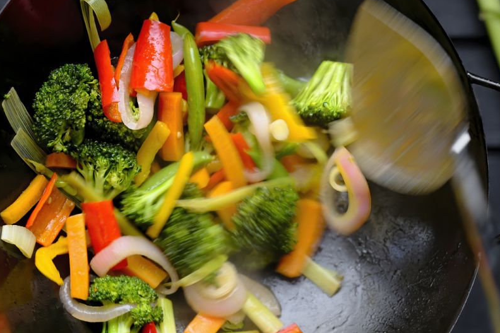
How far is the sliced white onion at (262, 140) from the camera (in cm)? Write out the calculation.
Opposite edges: (254, 101), (261, 180)
Real size ≈ 4.6 cm
Size in the image = √((261 - 254)² + (180 - 101)²) = 79 px
Focal length ≈ 1680 px
Depth = focal length × real size / size in the image = 1680 × 4.6 / 79 = 97.8 cm
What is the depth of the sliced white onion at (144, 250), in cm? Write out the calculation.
Opposite edges: (90, 261), (178, 287)
Real size ≈ 5.2 cm
Size in the image = √((178 - 90)² + (287 - 261)²) = 92 px
Depth = focal length × real size / size in the image = 1680 × 5.2 / 92 = 95.0 cm
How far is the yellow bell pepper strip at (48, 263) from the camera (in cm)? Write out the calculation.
Opposite edges: (65, 237), (57, 285)
Real size ≈ 2.8 cm
Size in the image = √((65 - 57)² + (285 - 237)²) = 49 px
Depth = focal length × real size / size in the image = 1680 × 2.8 / 49 = 96.0 cm
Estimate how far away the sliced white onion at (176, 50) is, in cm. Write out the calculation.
Opposite edges: (172, 31), (175, 68)
Real size ≈ 2.2 cm
Size in the image = √((175 - 172)² + (68 - 31)²) = 37 px
Depth = focal length × real size / size in the image = 1680 × 2.2 / 37 = 99.9 cm
